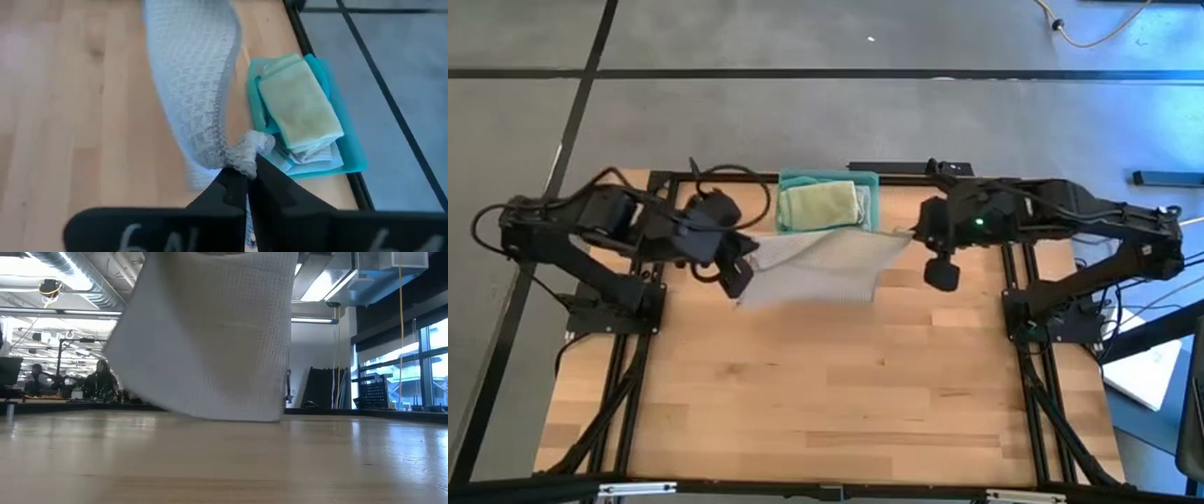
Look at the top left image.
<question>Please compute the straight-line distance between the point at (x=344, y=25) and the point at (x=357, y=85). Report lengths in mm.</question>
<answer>Approximately 589 millimetres</answer>
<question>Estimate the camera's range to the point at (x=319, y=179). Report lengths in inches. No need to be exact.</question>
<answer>Approximately 18 inches</answer>
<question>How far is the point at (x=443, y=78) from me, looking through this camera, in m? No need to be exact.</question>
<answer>Approximately 1.79 metres</answer>
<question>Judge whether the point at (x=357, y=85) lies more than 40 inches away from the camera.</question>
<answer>Yes</answer>
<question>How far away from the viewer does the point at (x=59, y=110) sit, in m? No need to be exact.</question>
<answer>Approximately 0.43 metres</answer>
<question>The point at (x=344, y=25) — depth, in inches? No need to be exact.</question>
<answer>Approximately 73 inches</answer>
